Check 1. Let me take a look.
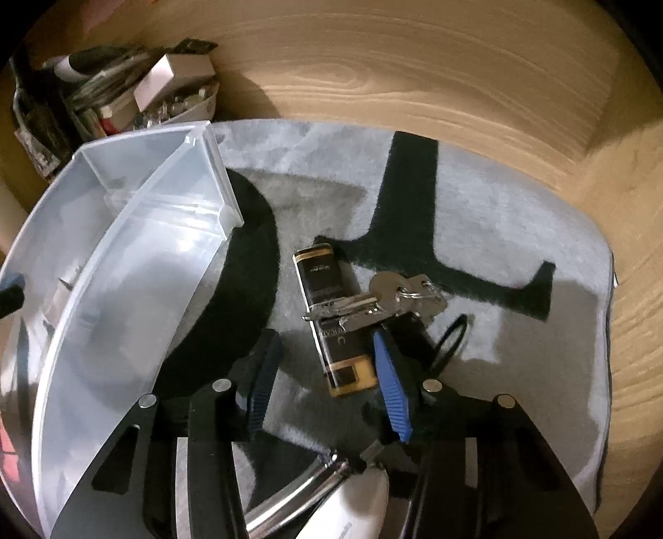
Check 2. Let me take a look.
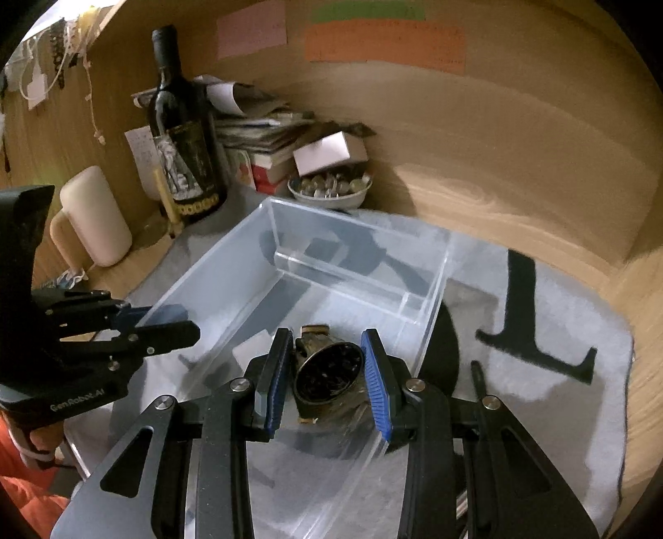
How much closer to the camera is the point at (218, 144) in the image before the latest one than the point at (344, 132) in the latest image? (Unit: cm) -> 6.8 centimetres
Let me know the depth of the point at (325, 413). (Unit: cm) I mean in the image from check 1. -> About 10.7 centimetres
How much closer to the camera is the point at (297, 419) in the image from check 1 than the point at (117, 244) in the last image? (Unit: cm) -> 19.0 centimetres
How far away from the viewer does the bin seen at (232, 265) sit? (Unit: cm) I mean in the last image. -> About 20.1 centimetres
